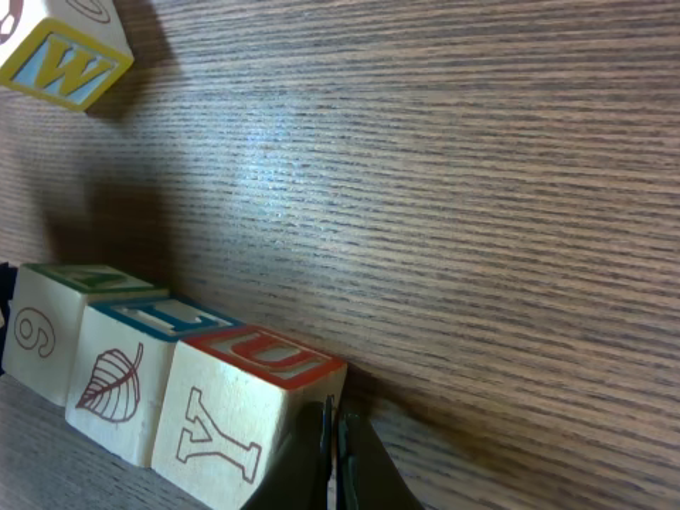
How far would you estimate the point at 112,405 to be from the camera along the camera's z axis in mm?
102

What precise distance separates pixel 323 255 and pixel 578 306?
0.192 ft

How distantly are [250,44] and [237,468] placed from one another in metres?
0.107

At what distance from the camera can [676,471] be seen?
0.282 feet

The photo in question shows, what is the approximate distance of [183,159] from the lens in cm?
13.7

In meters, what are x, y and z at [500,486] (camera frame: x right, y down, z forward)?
(0.034, 0.050, 0.099)

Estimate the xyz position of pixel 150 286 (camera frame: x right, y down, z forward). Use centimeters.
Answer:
(-5.5, 0.9, 13.3)

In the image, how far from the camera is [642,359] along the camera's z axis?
8.8 cm

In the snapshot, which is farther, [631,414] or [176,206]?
[176,206]

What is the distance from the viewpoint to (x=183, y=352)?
0.096 m

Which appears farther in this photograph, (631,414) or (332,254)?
(332,254)

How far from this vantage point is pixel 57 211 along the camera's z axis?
16.1cm

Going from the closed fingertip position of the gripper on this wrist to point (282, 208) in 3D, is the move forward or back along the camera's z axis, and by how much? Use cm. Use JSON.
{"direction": "forward", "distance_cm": 2.7}

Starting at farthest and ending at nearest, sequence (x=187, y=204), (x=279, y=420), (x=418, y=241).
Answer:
(x=187, y=204) → (x=418, y=241) → (x=279, y=420)

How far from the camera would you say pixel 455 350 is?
10.3 centimetres

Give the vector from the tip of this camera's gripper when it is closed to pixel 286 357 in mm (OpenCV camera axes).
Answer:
(-10, -11, 10)

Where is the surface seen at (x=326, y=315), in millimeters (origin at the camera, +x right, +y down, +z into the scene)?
(-3, 15, 116)

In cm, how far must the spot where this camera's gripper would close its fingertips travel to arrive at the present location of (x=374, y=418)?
1.9

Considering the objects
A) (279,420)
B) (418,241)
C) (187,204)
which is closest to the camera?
(279,420)

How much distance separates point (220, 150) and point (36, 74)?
0.198 ft

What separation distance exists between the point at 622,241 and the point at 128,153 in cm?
13.9

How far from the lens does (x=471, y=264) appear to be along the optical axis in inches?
4.01

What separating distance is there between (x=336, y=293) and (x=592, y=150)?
64mm

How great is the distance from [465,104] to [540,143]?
0.061 feet

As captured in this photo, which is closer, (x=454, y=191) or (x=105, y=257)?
(x=454, y=191)

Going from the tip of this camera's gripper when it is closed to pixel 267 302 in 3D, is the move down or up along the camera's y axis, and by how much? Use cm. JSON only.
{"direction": "up", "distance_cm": 2.2}

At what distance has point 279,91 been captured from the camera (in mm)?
123
